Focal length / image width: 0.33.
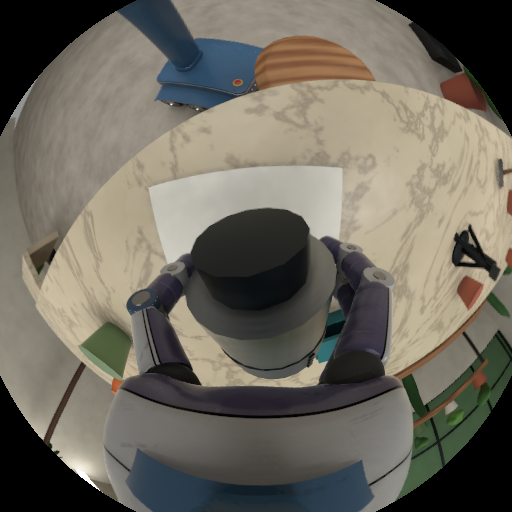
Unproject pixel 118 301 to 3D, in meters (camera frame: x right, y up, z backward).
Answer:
(-0.337, -0.112, -0.311)

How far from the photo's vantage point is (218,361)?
396 mm

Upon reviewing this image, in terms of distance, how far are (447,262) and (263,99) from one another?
559 mm

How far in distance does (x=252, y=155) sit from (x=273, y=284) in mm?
177

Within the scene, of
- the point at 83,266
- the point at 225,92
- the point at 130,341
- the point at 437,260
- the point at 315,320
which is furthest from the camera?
the point at 225,92

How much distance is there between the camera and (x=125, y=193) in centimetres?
20.2

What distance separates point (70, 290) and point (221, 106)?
26.95 inches

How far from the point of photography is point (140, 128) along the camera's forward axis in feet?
2.569

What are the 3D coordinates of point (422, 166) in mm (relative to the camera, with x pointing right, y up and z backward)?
(290, 156, -163)

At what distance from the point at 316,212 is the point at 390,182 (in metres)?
0.140

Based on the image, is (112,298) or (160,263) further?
(112,298)

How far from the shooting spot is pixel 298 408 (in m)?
0.023

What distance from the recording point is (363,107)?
0.456 feet

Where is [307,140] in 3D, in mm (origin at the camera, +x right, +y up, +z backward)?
(65, 145, -173)

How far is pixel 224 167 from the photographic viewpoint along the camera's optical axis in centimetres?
19.2

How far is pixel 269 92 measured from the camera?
0.144 meters

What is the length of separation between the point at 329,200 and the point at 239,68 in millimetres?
914

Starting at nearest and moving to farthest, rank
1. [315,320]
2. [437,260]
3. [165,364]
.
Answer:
[165,364], [315,320], [437,260]

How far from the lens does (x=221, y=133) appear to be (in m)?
0.171

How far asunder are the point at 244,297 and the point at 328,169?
19.5 centimetres

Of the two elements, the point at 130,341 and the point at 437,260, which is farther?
the point at 130,341

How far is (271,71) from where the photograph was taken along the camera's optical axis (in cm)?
25.2

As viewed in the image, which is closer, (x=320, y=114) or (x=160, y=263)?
(x=320, y=114)
